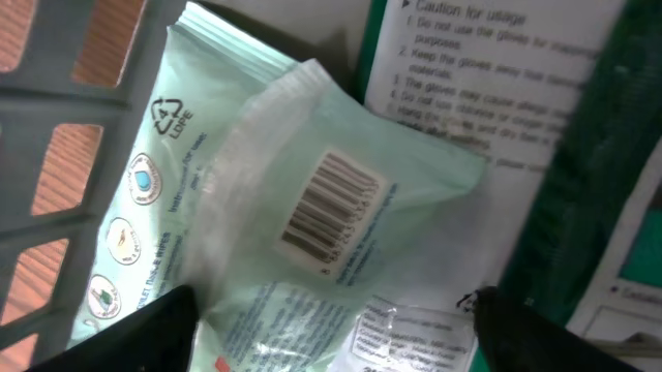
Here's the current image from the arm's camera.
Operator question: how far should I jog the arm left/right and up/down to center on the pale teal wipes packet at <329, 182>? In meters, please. 0.000 m to the left, 0.036 m up.
